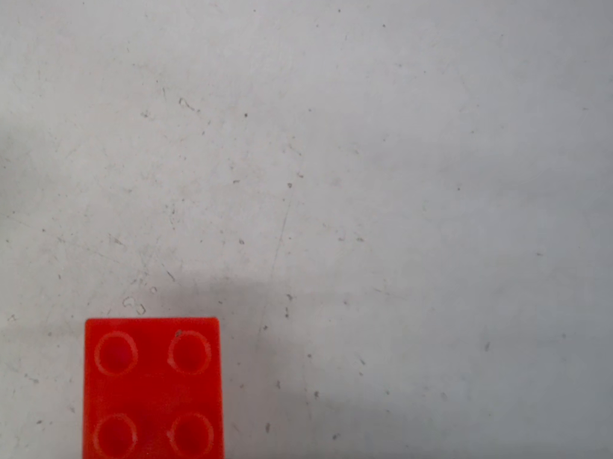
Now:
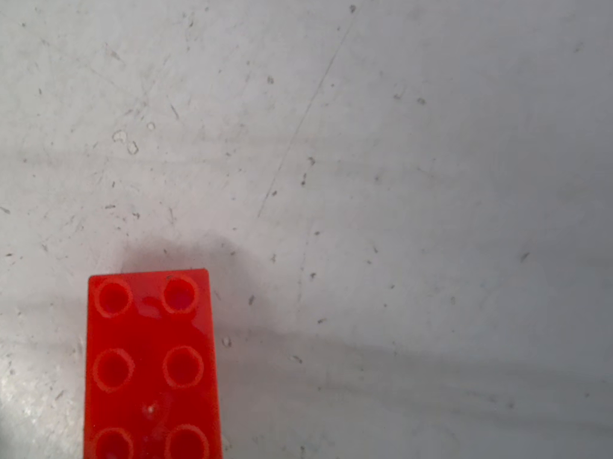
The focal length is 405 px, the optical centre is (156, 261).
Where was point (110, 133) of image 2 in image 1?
[120, 300]
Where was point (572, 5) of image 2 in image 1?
[443, 161]
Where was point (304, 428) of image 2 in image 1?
out of view
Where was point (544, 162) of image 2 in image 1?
[470, 268]
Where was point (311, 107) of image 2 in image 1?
[278, 256]
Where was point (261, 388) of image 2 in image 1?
out of view
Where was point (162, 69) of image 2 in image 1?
[156, 246]
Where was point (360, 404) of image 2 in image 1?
out of view
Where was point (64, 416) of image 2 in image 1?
out of view
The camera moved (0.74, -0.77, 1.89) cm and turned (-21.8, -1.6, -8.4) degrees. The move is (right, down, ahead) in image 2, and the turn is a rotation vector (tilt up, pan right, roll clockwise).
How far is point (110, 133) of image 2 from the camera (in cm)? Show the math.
Same point in image 1: (120, 300)
Lens distortion: small, but non-square pixels can throw off triangulation
Depth ≈ 12.3 cm
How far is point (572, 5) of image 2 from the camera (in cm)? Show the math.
Same point in image 1: (443, 161)
Lens distortion: small, but non-square pixels can throw off triangulation
Depth ≈ 11.2 cm
